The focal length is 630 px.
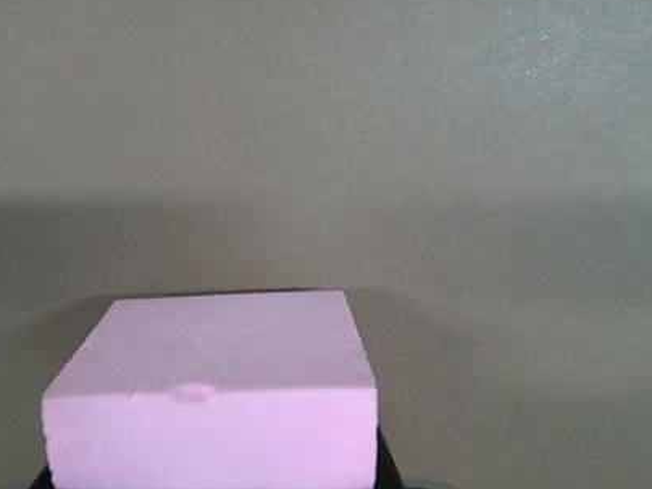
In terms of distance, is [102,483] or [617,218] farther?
[617,218]

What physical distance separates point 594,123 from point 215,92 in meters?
0.107

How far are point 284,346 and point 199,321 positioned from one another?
0.027 meters

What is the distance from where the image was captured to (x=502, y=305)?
188 millimetres

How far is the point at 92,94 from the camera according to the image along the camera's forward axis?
0.170 m

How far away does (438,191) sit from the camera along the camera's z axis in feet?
0.595

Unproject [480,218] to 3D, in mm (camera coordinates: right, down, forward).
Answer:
(44, -8, 183)

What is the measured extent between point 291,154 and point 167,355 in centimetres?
7.3

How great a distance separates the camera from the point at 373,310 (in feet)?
0.609

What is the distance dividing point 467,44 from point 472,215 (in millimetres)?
48

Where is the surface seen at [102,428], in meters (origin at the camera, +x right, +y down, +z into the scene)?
(-0.040, 0.033, 0.110)

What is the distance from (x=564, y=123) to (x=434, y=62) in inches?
1.59

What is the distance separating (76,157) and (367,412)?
0.113m

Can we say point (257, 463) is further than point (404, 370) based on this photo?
No

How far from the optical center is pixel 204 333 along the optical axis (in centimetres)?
14.1

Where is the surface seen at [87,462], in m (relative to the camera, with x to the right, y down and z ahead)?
(-0.043, 0.040, 0.112)

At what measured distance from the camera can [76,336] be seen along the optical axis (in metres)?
0.181

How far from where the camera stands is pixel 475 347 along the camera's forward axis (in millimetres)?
189

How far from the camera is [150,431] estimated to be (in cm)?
11.1

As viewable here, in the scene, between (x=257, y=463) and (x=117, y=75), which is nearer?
(x=257, y=463)

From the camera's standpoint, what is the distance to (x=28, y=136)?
171mm
